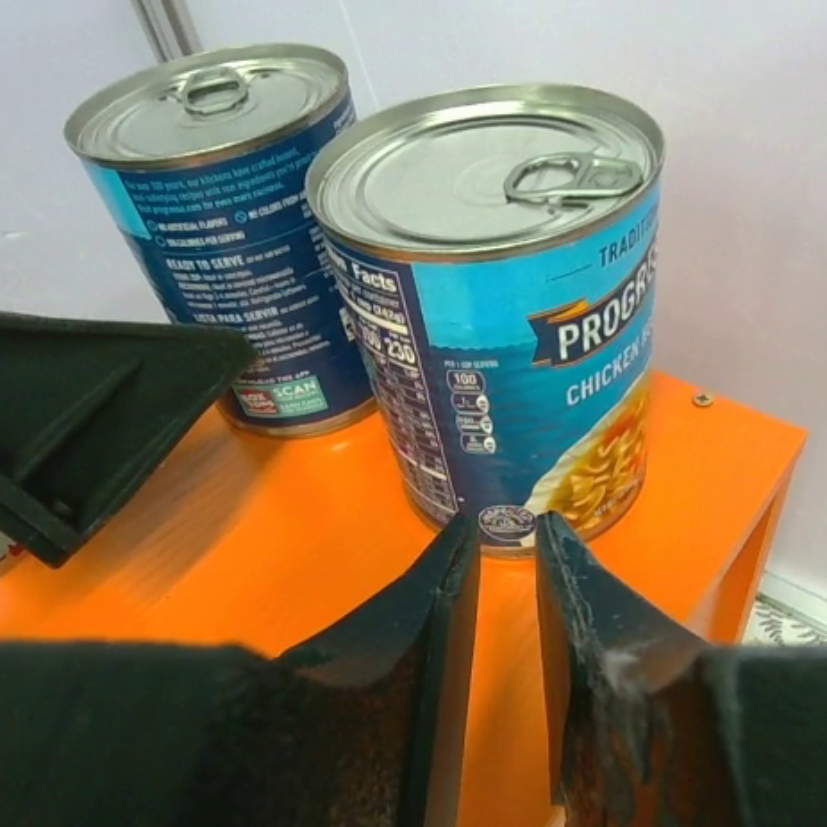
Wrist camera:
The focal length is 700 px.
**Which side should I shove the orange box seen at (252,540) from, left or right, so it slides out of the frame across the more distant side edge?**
left

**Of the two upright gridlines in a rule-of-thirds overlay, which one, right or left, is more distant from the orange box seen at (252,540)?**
right

